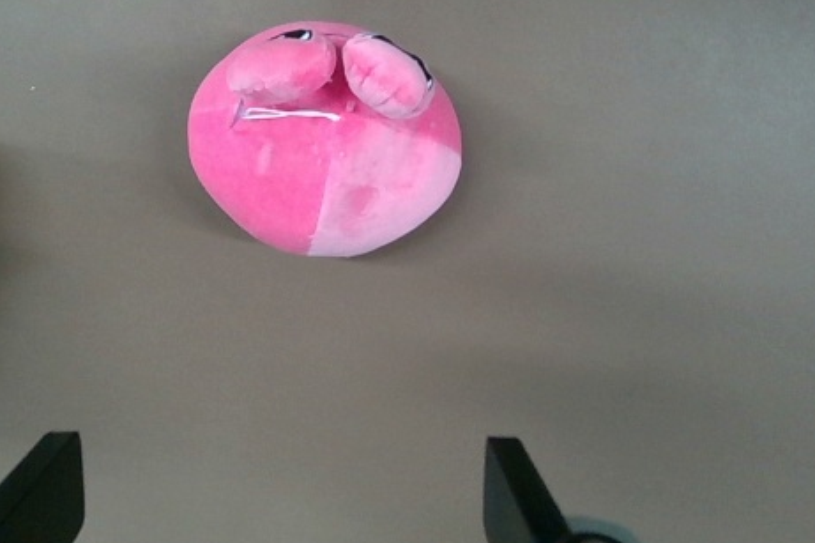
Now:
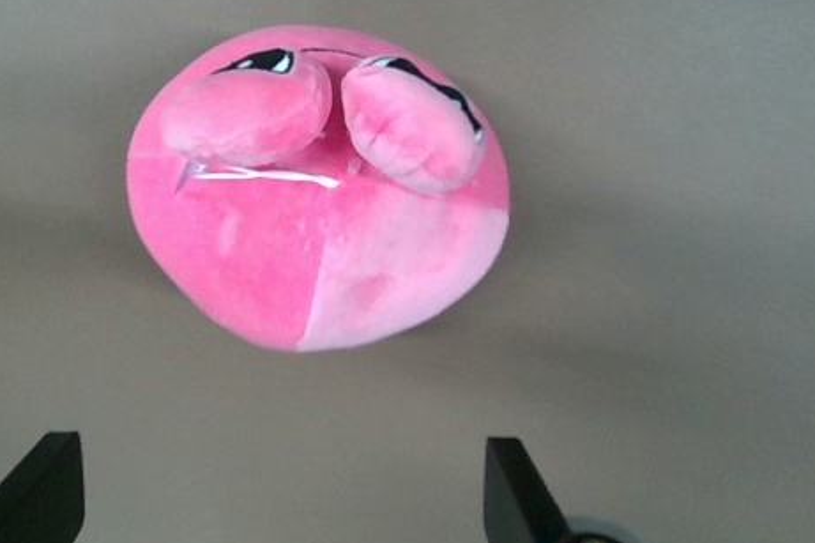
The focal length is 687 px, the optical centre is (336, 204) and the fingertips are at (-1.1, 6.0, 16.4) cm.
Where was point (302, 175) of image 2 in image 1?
[316, 112]
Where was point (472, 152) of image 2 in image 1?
[425, 90]
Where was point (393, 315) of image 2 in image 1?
[378, 222]
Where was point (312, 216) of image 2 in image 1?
[322, 141]
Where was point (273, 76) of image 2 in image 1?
[300, 42]
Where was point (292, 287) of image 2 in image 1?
[308, 192]
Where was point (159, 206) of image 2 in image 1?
[215, 143]
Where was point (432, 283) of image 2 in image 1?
[405, 199]
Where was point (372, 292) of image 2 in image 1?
[362, 199]
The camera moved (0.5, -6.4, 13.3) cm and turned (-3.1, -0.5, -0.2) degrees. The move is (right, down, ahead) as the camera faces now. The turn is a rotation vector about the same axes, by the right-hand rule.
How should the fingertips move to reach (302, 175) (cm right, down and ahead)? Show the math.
In image 1: (316, 112)
Lens distortion: small
Without the rotation = (316, 112) rotated by (3.1, 0.5, 0.2) degrees = (322, 74)
Parallax in y = 74 - 175 = -101 px
Pixels from centre = 74 - 204 = -130 px
Depth = (focal length * move down - pixels from centre * move ahead) / parallax = (687 * (-6.4) - (-130) * 13.3) / (-101) = (-4396.8 - (-1729)) / (-101) = -2667.8 / (-101) = 26.4 cm
Right of the camera = (x - centre x) * depth / focal length = (302 - 336) * 26.4 / 687 = -1.3 cm
Down from the camera = (y - centre y) * depth / focal length = (175 - 204) * 26.4 / 687 = -1.1 cm
From the fingertips = (right, down, depth) - fingertips = (-1.3, -1.1, 26.4) - (-1.1, 6.0, 16.4) = (-0.2, -7.1, 10.0) cm
Between the fingers? no
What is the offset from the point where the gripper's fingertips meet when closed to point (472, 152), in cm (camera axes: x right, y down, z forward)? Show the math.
In image 1: (425, 90)
Lens distortion: small
Without the rotation = (425, 90) rotated by (3.1, 0.5, 0.2) degrees = (433, 52)
Parallax in y = 52 - 152 = -100 px
Pixels from centre = 52 - 204 = -152 px
Depth = (focal length * move down - pixels from centre * move ahead) / parallax = (687 * (-6.4) - (-152) * 13.3) / (-100) = (-4396.8 - (-2021.6)) / (-100) = -2375.2 / (-100) = 23.8 cm
Right of the camera = (x - centre x) * depth / focal length = (472 - 336) * 23.8 / 687 = 4.7 cm
Down from the camera = (y - centre y) * depth / focal length = (152 - 204) * 23.8 / 687 = -1.8 cm
From the fingertips = (right, down, depth) - fingertips = (4.7, -1.8, 23.8) - (-1.1, 6.0, 16.4) = (5.8, -7.8, 7.4) cm
Between the fingers? no
